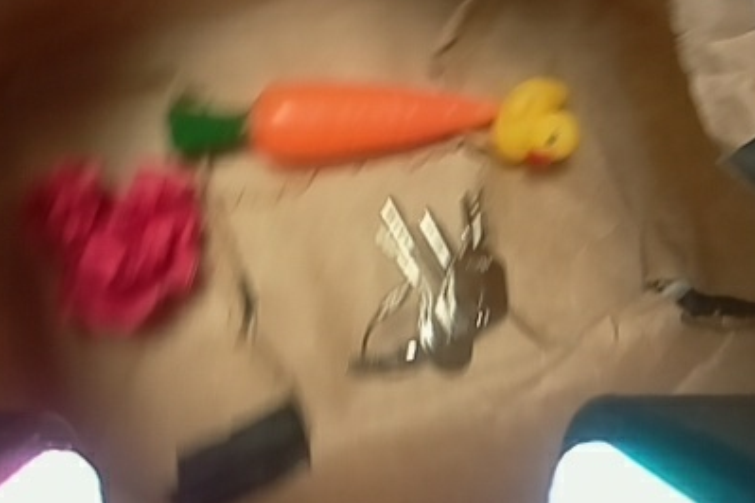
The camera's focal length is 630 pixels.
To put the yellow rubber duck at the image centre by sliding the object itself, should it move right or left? left
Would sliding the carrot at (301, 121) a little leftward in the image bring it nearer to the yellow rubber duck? no
